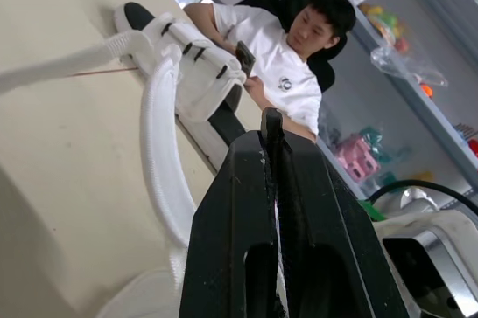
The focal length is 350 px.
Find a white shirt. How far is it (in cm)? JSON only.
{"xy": [292, 89], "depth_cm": 120.0}
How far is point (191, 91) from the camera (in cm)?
32.2
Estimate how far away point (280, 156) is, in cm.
8.5
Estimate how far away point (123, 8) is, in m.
0.342
